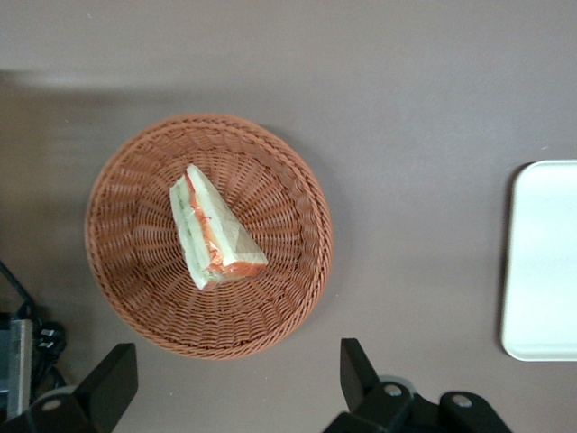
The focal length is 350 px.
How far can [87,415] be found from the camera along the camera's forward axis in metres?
0.11

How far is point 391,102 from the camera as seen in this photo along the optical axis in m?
0.43

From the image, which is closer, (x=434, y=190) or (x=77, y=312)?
(x=434, y=190)

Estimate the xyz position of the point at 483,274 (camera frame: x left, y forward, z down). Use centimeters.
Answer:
(-25.5, 46.0, 7.1)

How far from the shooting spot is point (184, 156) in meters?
0.43

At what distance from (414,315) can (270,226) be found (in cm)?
23.0

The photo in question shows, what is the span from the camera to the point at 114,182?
406 millimetres

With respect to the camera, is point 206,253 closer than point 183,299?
Yes

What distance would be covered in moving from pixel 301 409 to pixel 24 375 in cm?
35.5

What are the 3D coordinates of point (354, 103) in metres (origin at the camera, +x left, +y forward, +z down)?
(-0.079, 0.433, -0.146)

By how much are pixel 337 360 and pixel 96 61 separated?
50.2 centimetres

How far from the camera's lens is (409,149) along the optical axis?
43.9 centimetres

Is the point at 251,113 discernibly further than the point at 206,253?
Yes

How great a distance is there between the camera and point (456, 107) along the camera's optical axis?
430 mm

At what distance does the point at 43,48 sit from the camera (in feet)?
1.42

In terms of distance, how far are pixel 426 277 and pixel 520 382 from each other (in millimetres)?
204

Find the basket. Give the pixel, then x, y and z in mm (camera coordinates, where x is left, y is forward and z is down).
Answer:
(126, 270), at (210, 446, 63)

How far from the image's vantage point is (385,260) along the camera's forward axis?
18.19 inches
